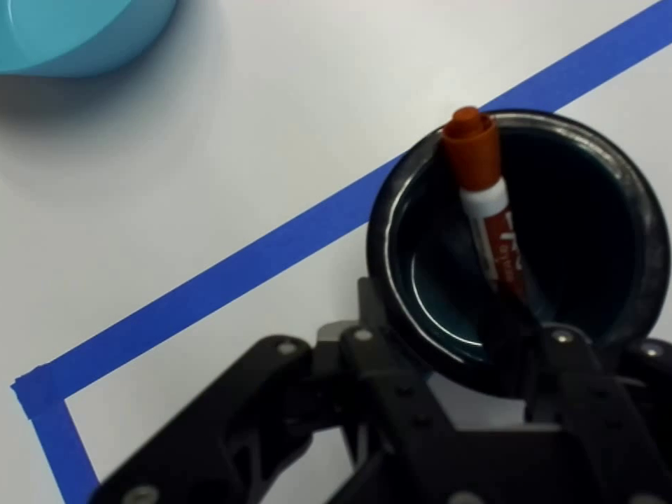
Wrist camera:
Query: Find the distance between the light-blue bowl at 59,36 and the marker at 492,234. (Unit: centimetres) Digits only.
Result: 30.4
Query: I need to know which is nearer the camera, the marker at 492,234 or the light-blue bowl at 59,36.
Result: marker
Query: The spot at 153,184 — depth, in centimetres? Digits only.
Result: 31.2
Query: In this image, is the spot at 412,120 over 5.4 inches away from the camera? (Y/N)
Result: Y
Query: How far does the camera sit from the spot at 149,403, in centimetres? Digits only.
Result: 29.3
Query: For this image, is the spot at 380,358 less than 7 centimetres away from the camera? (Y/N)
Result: N
